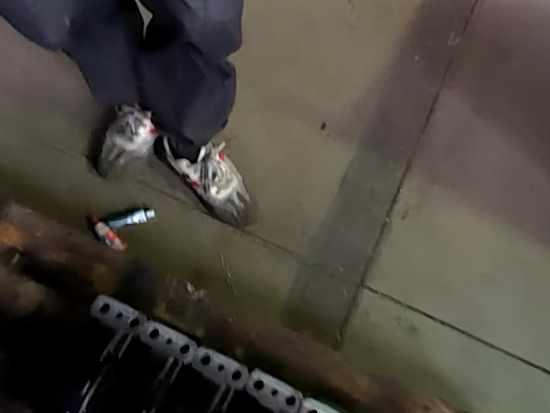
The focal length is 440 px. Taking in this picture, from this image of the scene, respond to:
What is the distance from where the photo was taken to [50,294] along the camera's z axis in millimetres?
671

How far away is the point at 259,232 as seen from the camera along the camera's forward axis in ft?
2.800

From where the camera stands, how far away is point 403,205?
0.900 m

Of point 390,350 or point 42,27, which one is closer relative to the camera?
point 42,27

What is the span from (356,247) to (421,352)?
0.736 feet

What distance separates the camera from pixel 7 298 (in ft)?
2.202

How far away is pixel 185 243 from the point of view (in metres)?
0.833

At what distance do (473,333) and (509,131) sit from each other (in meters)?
0.475

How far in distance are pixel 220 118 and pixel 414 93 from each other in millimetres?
499

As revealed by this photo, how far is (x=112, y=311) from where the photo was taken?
0.617m

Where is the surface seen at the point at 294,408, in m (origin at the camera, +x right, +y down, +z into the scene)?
(0.027, 0.276, 0.599)

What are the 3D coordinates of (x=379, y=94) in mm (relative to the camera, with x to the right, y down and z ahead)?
(237, -253, 992)

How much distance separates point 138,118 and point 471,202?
69.5 centimetres

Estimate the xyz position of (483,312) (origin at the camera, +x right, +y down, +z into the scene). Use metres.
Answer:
(0.403, 0.204, 0.845)

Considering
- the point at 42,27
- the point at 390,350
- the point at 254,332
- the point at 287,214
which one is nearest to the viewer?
the point at 42,27

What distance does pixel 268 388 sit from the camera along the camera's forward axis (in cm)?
60.6

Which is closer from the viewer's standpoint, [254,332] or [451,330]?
[254,332]

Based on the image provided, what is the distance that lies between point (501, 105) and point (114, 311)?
95.1 centimetres

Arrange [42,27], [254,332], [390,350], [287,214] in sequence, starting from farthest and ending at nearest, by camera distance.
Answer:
[287,214], [390,350], [254,332], [42,27]

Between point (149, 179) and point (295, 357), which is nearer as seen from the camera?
point (295, 357)

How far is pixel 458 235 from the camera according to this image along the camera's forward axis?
2.923 feet

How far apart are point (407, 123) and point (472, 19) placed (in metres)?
0.368

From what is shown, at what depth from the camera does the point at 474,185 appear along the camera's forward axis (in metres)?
0.933
